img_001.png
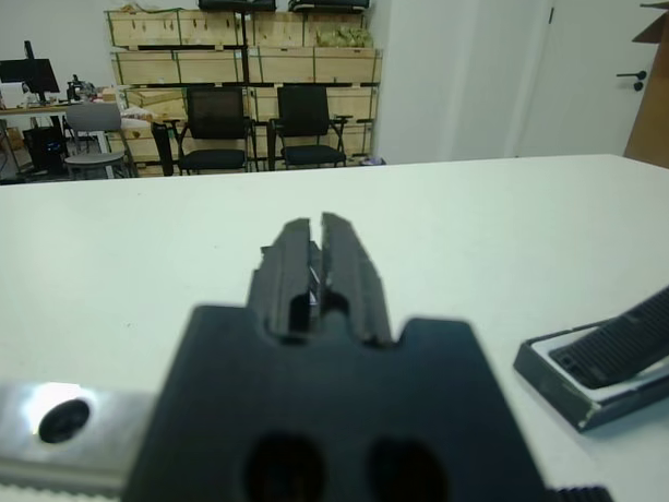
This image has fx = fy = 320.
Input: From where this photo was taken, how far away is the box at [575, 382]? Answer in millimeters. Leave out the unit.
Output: 172
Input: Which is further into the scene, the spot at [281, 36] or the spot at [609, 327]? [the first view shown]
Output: spot at [281, 36]
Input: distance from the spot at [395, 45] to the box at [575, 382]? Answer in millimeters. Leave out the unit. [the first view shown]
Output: 2671
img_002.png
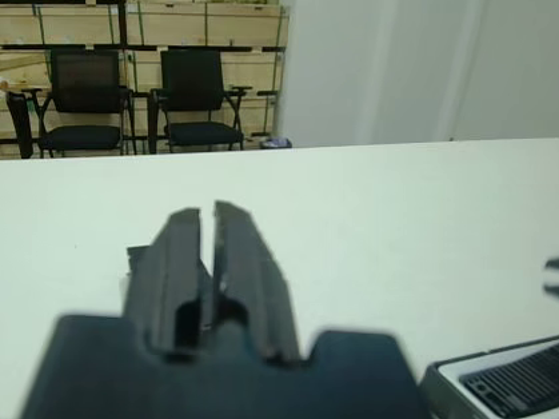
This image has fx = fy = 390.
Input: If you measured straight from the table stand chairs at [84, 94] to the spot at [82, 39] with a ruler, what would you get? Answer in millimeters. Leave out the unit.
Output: 492
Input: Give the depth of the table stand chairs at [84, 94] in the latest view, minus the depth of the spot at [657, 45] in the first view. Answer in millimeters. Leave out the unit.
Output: 694
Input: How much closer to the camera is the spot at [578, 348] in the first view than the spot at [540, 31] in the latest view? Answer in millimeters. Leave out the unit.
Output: 2075
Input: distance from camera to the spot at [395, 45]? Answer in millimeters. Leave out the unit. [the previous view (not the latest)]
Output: 2334
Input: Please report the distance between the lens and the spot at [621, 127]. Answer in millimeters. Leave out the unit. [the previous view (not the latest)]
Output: 1871
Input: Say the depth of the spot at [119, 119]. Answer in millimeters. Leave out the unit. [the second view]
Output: 2457
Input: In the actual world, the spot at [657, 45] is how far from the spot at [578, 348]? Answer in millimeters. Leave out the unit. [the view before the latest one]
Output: 2327
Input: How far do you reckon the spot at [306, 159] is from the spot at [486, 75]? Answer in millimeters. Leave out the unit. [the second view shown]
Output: 2341
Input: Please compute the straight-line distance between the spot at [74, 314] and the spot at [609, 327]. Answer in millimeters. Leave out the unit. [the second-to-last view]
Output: 382
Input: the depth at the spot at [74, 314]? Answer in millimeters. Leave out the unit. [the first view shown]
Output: 244
